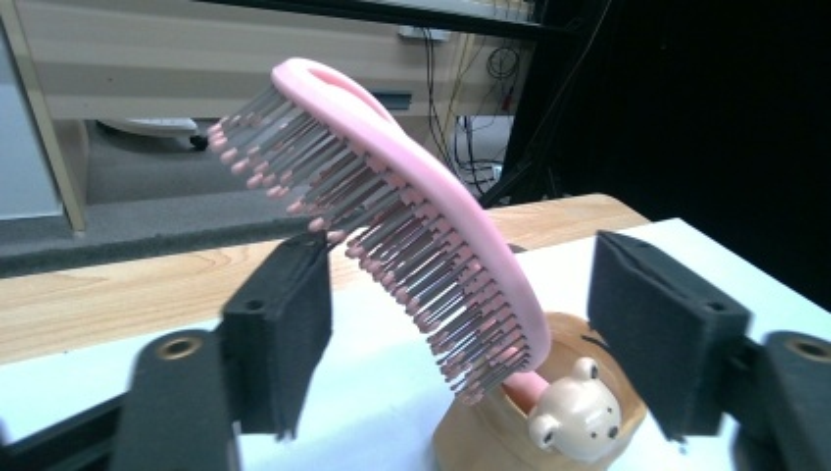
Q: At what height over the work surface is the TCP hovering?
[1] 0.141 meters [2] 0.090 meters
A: [1]
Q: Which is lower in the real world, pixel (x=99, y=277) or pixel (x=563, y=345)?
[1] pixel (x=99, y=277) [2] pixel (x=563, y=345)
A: [1]
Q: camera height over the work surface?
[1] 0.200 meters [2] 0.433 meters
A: [1]
